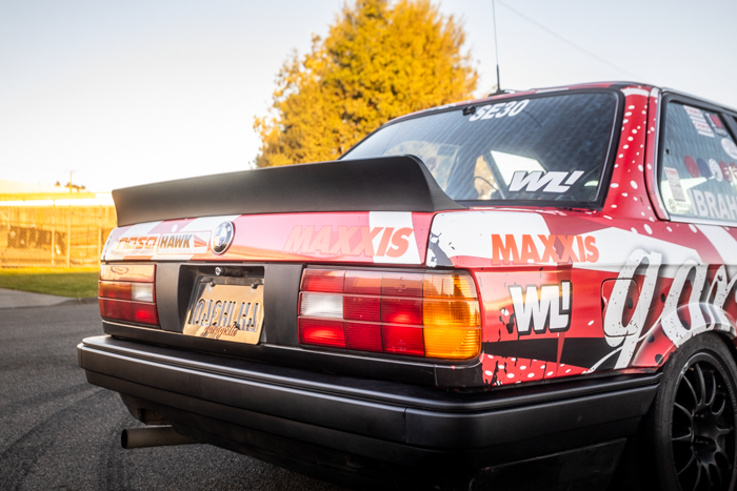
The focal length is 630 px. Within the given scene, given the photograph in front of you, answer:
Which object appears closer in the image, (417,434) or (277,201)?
(417,434)

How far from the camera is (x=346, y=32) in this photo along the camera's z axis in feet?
71.5

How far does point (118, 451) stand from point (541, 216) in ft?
8.37

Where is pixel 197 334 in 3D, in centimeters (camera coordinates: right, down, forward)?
(-62, 32, 229)

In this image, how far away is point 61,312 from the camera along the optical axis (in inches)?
366

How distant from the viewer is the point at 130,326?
8.52ft

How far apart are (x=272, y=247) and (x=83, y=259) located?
745 inches

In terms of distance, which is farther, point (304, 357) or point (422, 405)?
point (304, 357)

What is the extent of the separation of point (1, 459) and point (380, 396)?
2.38m

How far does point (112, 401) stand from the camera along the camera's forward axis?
434 cm

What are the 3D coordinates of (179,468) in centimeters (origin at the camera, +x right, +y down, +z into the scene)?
(-91, 107, 304)

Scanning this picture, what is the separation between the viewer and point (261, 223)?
2.13m

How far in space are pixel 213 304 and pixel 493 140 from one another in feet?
4.44

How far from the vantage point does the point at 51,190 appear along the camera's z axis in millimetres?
51219

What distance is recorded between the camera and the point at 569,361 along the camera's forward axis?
1.85 meters

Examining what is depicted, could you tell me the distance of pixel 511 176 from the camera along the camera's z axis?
96.8 inches

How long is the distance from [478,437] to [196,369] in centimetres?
103

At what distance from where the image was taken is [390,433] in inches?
64.5

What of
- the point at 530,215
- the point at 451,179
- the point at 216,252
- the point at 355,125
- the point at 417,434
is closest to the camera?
the point at 417,434

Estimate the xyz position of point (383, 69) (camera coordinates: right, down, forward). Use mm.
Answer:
(506, -5828, 20969)

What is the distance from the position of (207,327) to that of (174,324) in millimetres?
185

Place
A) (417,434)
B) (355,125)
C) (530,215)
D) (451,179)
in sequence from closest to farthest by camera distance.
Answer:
(417,434) → (530,215) → (451,179) → (355,125)

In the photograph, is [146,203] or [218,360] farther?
[146,203]
